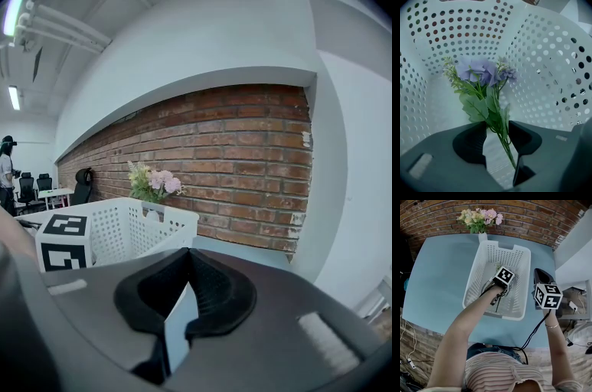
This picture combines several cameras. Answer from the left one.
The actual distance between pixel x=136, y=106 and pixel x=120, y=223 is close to 24.0 inches.
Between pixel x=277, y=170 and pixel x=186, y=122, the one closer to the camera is pixel x=277, y=170.
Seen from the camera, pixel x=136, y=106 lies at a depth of 19.2 inches.
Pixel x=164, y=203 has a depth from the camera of 23.4 inches.
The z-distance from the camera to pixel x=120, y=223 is 11.6 inches.
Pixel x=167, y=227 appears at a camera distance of 9.6 inches.
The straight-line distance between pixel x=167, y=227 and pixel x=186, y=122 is 18.8 inches.
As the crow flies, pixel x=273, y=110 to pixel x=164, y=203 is 25.7 inches.
